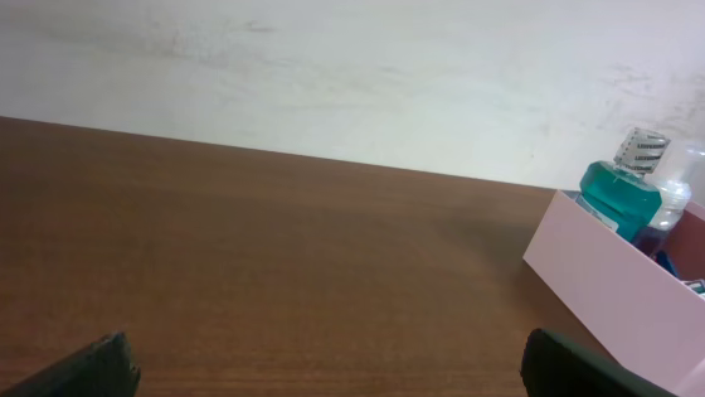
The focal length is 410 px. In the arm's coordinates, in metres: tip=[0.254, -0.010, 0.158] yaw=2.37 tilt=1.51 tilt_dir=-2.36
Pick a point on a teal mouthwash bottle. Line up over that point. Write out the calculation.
Teal mouthwash bottle: pixel (622, 199)
Going straight down, the gripper lands: below the picture
Offset right in the picture ≈ 0.284 m
Offset up in the picture ≈ 0.266 m
Picture right, in the arm's axes = (cos(yaw), sin(yaw)) = (cos(2.37), sin(2.37)) = (-0.717, 0.697)
Picture up, in the arm's axes = (-sin(yaw), cos(yaw)) = (-0.697, -0.717)
Move = offset right × picture right + offset up × picture up = 0.284 × (-0.717, 0.697) + 0.266 × (-0.697, -0.717) = (-0.389, 0.007) m
Target = tip + move = (0.254, -0.010) + (-0.389, 0.007) = (-0.135, -0.003) m
Distance to move = √((-0.389)² + 0.007²) = 0.389 m
Lined up to begin with (within 0.02 m)? 0.389 ≥ 0.02, so no
